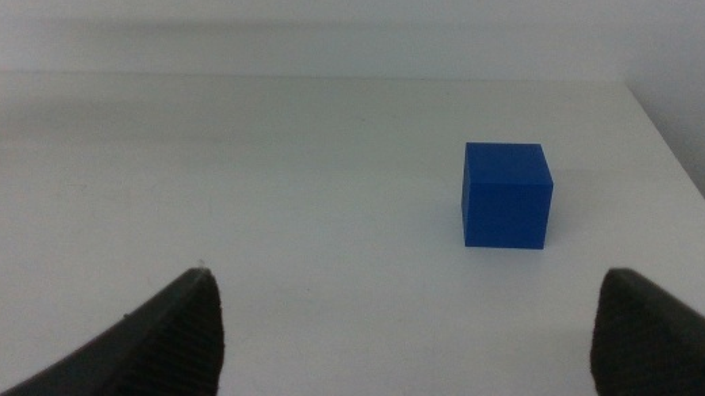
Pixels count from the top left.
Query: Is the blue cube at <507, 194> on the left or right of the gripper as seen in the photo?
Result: Right
